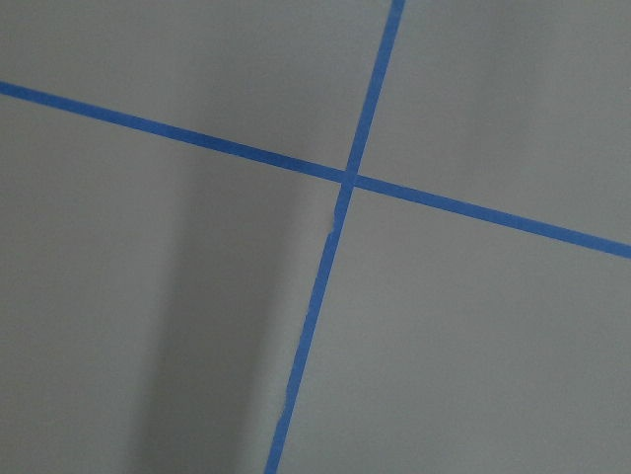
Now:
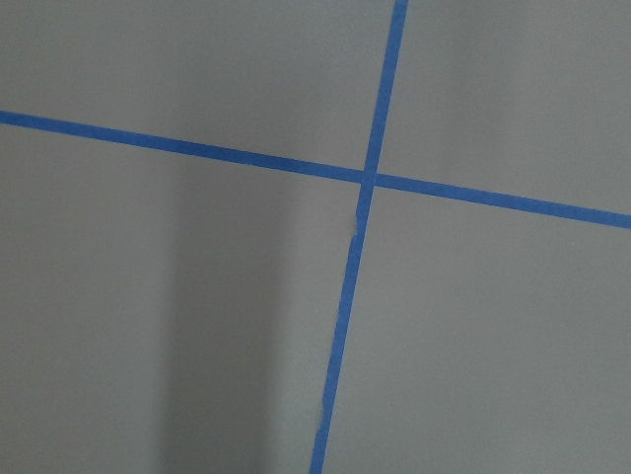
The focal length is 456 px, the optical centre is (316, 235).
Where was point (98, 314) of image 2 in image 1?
[77, 286]
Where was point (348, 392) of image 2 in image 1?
[312, 384]
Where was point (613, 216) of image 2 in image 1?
[581, 237]
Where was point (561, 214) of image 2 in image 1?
[531, 230]
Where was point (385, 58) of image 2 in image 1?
[375, 66]
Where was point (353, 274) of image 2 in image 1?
[326, 269]
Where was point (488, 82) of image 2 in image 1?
[471, 97]
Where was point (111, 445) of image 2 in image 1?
[77, 416]
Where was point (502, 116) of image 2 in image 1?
[481, 130]
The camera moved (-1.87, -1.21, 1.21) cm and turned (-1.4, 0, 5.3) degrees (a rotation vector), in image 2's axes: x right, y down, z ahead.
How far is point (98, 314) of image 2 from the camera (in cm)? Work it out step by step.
Match in image 1: (77, 286)
Lens distortion: small
Corrected for the turn = (77, 286) rotated by (1.4, 0, -5.3) degrees = (83, 297)
Disparity in y = 297 − 314 = -17 px
Pixels from centre = 297 − 235 = 62 px
Depth = (focal length × move down − pixels from centre × move ahead) ÷ disparity = (456 × (-1.21) − 62 × 1.21) ÷ (-17) = (-551.76 − 75.02) ÷ (-17) = -626.78 ÷ (-17) = 36.9 cm
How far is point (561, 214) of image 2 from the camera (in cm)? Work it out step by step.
Match in image 1: (531, 230)
Lens distortion: small
Corrected for the turn = (531, 230) rotated by (1.4, 0, -5.3) degrees = (529, 199)
Disparity in x = 529 − 561 = -32 px
Pixels from centre = 529 − 316 = 213 px
Depth = (focal length × move right − pixels from centre × move ahead) ÷ disparity = (456 × (-1.87) − 213 × 1.21) ÷ (-32) = (-852.72 − 257.73) ÷ (-32) = -1110.45 ÷ (-32) = 34.7 cm
